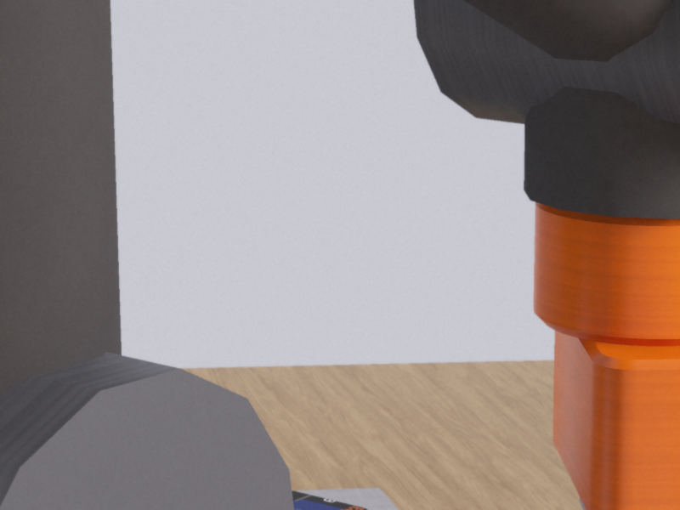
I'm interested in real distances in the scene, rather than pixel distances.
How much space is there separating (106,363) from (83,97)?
0.052m

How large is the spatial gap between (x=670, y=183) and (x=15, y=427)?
0.301m

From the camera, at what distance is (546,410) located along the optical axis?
511.3 centimetres

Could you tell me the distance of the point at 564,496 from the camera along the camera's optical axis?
446.1 centimetres

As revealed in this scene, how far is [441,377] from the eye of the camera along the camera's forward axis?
5382mm

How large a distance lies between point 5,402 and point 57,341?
0.055 ft

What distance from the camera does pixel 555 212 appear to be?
0.694 m

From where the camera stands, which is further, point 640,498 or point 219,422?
point 640,498

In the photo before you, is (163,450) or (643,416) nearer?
(163,450)

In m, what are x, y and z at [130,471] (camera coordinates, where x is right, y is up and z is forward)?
(-0.040, -0.041, 0.431)

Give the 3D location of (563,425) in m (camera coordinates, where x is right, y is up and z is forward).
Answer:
(0.073, -0.056, 0.740)

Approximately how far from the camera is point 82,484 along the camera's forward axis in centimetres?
42.0

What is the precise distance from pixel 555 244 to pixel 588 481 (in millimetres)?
73

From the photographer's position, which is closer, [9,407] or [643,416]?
[9,407]

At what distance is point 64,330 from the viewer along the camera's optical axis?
435 mm

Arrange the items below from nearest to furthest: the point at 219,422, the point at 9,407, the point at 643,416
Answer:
the point at 9,407 < the point at 219,422 < the point at 643,416

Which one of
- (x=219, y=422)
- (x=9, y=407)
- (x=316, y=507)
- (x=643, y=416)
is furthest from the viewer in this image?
(x=316, y=507)

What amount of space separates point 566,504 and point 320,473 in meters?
0.504

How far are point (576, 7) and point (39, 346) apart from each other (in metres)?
0.241

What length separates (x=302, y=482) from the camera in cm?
449.1

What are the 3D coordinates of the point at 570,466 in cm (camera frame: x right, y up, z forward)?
(7.4, -6.8, 72.5)

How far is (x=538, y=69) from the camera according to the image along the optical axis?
67.6 centimetres

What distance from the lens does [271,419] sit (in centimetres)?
495.2
